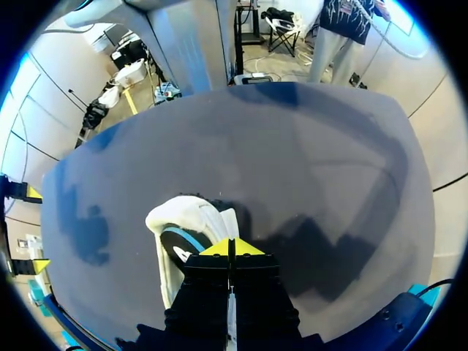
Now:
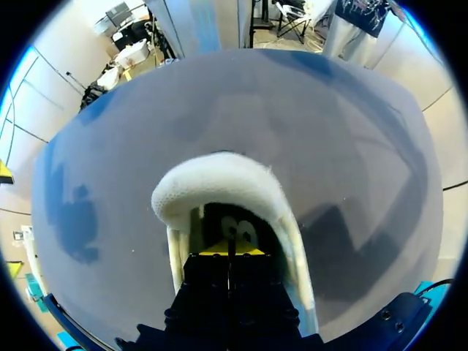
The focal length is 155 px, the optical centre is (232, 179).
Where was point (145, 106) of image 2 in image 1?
[144, 143]
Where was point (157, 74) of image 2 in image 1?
[153, 114]
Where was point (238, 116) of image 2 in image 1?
[212, 154]
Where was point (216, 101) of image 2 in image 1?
[197, 141]
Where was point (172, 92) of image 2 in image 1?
[164, 132]
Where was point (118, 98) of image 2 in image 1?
[121, 133]
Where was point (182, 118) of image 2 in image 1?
[172, 155]
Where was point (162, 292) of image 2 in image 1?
[160, 285]
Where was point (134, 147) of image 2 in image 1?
[138, 177]
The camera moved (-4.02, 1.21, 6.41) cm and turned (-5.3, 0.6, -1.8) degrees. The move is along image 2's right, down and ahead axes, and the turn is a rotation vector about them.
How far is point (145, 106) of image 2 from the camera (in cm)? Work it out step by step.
Match in image 1: (144, 143)
Lens distortion: too large to triangulate
Depth by eye ≈ 19.3 cm
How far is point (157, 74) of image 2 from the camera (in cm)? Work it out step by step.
Match in image 1: (153, 114)
Lens distortion: too large to triangulate
Depth by eye ≈ 20.6 cm
